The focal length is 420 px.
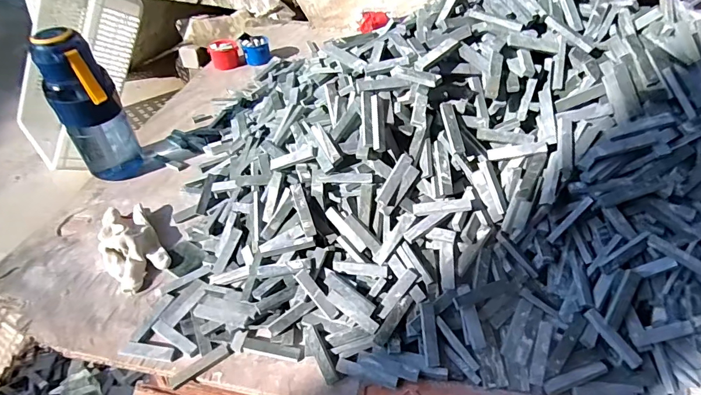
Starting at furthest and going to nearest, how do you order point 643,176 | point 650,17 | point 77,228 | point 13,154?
point 13,154
point 77,228
point 650,17
point 643,176

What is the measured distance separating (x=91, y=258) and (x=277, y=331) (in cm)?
26.2

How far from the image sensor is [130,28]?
1.104m

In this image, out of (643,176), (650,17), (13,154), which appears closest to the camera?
(643,176)

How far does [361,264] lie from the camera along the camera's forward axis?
0.479 meters

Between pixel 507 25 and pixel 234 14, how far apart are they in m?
0.901

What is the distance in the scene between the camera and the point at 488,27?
0.483 meters

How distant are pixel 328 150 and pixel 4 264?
410 millimetres

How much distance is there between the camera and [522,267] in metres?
0.464

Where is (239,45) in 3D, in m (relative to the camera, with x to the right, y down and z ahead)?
(-0.235, -0.321, 0.896)

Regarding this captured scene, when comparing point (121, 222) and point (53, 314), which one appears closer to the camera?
point (53, 314)

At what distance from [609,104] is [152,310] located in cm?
56.0

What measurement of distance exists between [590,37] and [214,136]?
559 millimetres

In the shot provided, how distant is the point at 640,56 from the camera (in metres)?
0.462

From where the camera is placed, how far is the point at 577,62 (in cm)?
48.4

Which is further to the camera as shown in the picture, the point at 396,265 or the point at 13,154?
the point at 13,154

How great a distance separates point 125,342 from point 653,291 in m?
0.552

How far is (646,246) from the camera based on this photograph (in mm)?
436

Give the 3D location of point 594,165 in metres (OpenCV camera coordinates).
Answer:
(0.259, -0.034, 0.448)

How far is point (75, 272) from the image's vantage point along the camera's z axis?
516mm

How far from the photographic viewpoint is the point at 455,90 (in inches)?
18.98

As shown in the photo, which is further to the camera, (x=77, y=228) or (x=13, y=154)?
(x=13, y=154)

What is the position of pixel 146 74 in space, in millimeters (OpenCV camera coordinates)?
(-760, -457, 1578)
